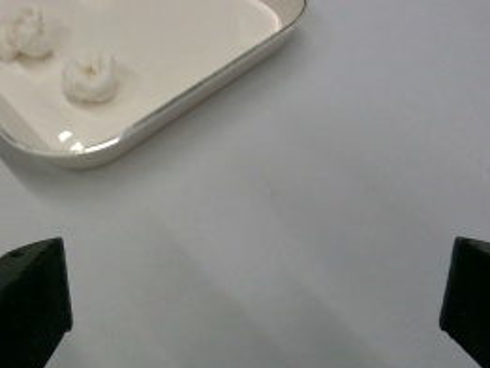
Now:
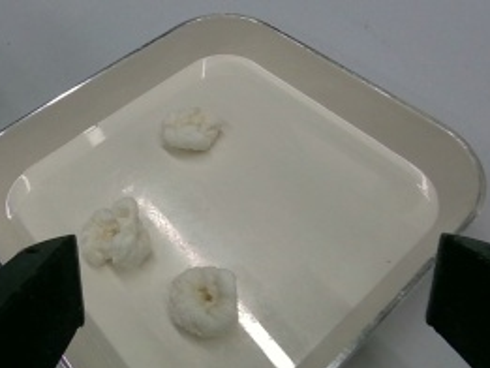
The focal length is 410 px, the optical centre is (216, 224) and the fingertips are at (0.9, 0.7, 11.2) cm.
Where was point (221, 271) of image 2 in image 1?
[103, 53]
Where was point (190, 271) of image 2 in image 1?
[80, 56]
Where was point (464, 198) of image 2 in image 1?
[291, 10]
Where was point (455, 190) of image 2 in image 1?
[288, 9]
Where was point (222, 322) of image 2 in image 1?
[101, 84]
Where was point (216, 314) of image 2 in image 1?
[98, 80]
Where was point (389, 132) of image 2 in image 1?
out of view
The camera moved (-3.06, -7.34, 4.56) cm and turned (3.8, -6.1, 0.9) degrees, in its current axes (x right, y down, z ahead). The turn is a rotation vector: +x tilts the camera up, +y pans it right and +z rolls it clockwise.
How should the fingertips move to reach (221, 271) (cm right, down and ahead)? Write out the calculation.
Match in image 1: (103, 53)
Lens distortion: small
With the camera's turn undone = (103, 53) rotated by (-3.8, 6.1, -0.9) degrees = (149, 89)
Parallax in y = 89 - 271 = -182 px
Pixels from centre = 89 - 224 = -135 px
Depth = (focal length * move down - pixels from centre * move ahead) / parallax = (410 * (-7.34) - (-135) * 4.56) / (-182) = (-3009.4 - (-615.6)) / (-182) = -2393.8 / (-182) = 13.2 cm
Right of the camera = (x - centre x) * depth / focal length = (221 - 216) * 13.2 / 410 = 0.2 cm
Down from the camera = (y - centre y) * depth / focal length = (271 - 224) * 13.2 / 410 = 1.5 cm
Offset = (right, down, depth) - fingertips = (0.2, 1.5, 13.2) - (0.9, 0.7, 11.2) = (-0.7, 0.8, 2.0) cm
Would closing now pinch that exact spot? no
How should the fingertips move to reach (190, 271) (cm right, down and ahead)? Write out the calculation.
Match in image 1: (80, 56)
Lens distortion: small
With the camera's turn undone = (80, 56) rotated by (-3.8, 6.1, -0.9) degrees = (127, 93)
Parallax in y = 93 - 271 = -178 px
Pixels from centre = 93 - 224 = -131 px
Depth = (focal length * move down - pixels from centre * move ahead) / parallax = (410 * (-7.34) - (-131) * 4.56) / (-178) = (-3009.4 - (-597.36)) / (-178) = -2412.04 / (-178) = 13.6 cm
Right of the camera = (x - centre x) * depth / focal length = (190 - 216) * 13.6 / 410 = -0.9 cm
Down from the camera = (y - centre y) * depth / focal length = (271 - 224) * 13.6 / 410 = 1.6 cm
Offset = (right, down, depth) - fingertips = (-0.9, 1.6, 13.6) - (0.9, 0.7, 11.2) = (-1.8, 0.9, 2.4) cm
Would closing now pinch that exact spot? no
